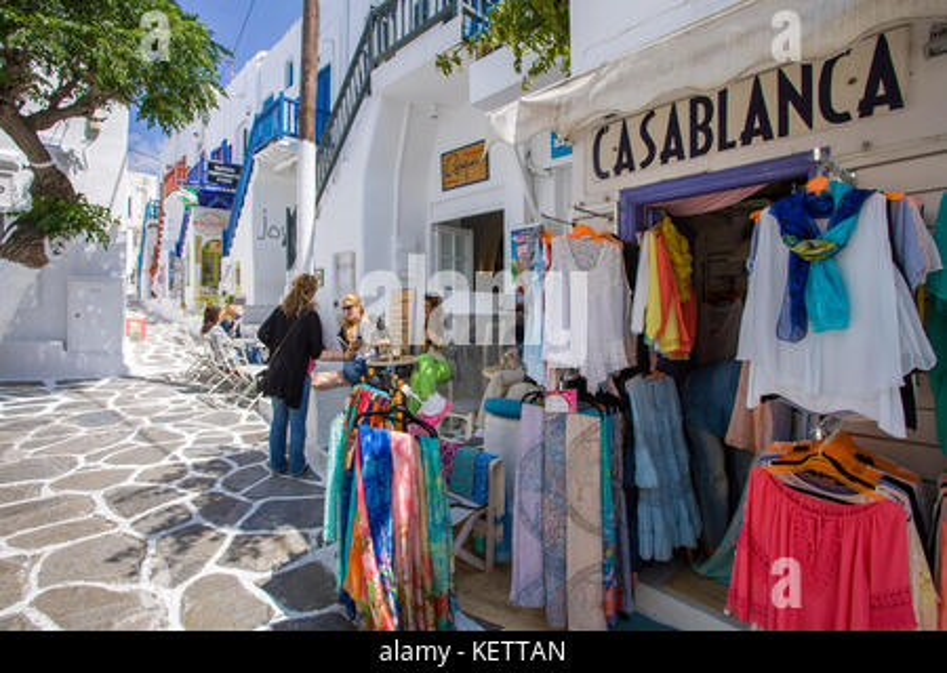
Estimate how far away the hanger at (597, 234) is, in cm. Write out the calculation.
Endpoints: (566, 234), (623, 243)
Actual size ≈ 39.2 cm
Size in the image = √((623 - 566)² + (243 - 234)²) = 58 px
Focal length ≈ 460 px
Depth = focal length × actual size / size in the image = 460 × 39.2 / 58 = 310.9 cm
